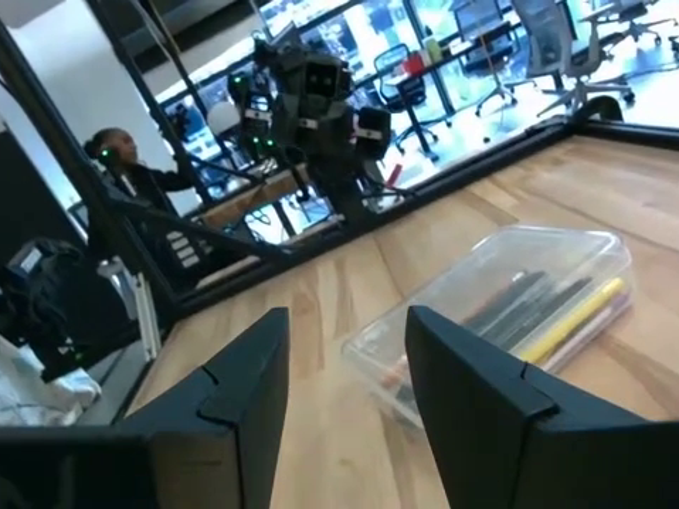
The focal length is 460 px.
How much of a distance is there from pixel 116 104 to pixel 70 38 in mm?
555

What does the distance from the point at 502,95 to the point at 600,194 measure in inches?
152.21

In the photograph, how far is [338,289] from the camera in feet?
2.039

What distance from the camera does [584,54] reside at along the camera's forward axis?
329.7cm

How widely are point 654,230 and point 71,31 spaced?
3922 mm

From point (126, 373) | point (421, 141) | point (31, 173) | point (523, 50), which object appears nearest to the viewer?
point (126, 373)

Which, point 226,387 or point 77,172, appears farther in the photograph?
point 77,172

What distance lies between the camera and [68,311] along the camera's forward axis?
0.885m

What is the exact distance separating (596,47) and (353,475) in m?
3.922

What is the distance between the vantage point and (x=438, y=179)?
31.59 inches

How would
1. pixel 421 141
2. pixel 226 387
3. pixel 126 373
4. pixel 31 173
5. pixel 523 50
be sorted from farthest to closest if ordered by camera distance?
pixel 421 141
pixel 523 50
pixel 31 173
pixel 126 373
pixel 226 387

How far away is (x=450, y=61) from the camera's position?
3.971 meters

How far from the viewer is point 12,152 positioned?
2.980 m

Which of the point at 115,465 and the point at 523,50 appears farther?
the point at 523,50

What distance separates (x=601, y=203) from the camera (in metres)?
0.512

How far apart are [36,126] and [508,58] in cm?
400.4

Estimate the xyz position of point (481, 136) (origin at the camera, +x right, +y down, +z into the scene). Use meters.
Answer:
(1.110, -0.926, 3.696)

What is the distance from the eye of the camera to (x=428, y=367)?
93 millimetres

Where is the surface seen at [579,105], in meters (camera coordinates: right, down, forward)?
(0.373, -0.233, 0.738)

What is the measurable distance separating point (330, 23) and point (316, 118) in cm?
394.8

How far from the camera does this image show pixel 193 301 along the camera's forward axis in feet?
2.644

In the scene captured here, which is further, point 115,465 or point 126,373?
point 126,373

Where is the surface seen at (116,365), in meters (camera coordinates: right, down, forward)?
(-0.365, 0.181, 0.738)
